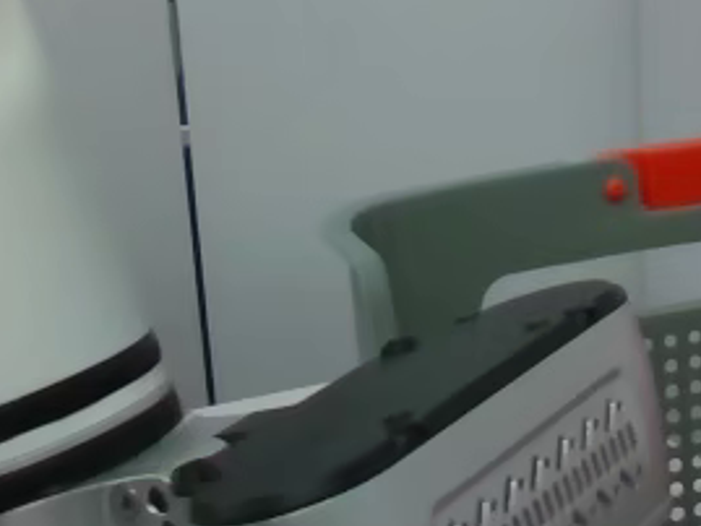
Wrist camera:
Find the depth of pixel 538,227.
A: 15 cm
B: 29 cm
C: 8 cm
D: 58 cm
-> D
Estimate depth: pixel 1,485.
A: 15 cm
B: 98 cm
C: 53 cm
D: 29 cm
-> D
Camera-to-pixel 228,350 range?
A: 100 cm
B: 50 cm
-> A
What distance is pixel 418,316 from the camera at?
A: 82 cm
B: 175 cm
C: 120 cm
D: 56 cm
-> D
